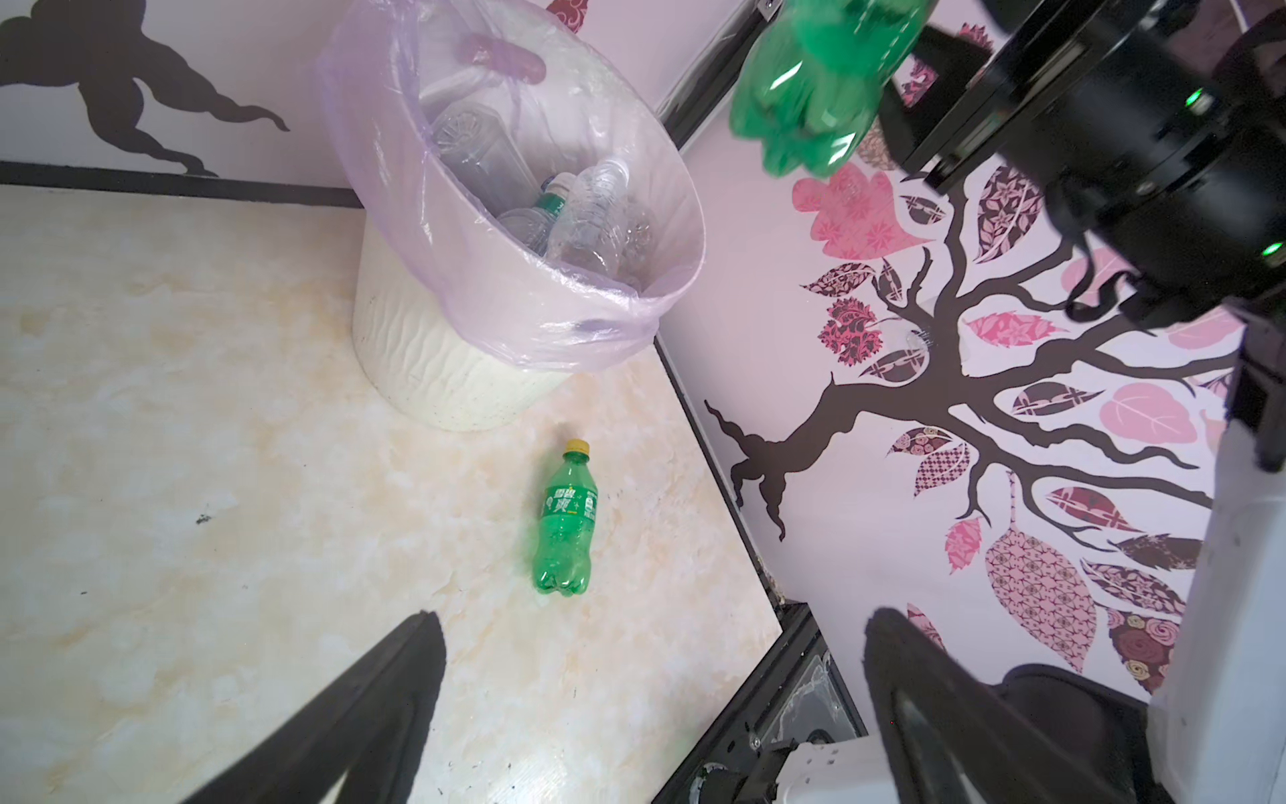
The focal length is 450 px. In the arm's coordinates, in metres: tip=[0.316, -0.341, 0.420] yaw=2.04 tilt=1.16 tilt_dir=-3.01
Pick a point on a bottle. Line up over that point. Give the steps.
Bottle: pixel (560, 567)
Spot straight below the gripper: (348, 689)
Offset right in the image ≈ 0.153 m
Offset up in the image ≈ 0.098 m
Image right, in the arm's axes = (cos(yaw), sin(yaw)) = (cos(2.04), sin(2.04)) = (-0.452, 0.892)
Image up, in the arm's axes = (-sin(yaw), cos(yaw)) = (-0.892, -0.452)
Move = offset right × image right + offset up × image up = 0.153 × (-0.452, 0.892) + 0.098 × (-0.892, -0.452) = (-0.157, 0.092) m
New position = tip + move = (0.316, -0.341) + (-0.157, 0.092) = (0.159, -0.249) m
Distance to move = √((-0.157)² + 0.092²) = 0.182 m
Lined up before the move (within 0.02 m)? 0.182 ≥ 0.02, so no
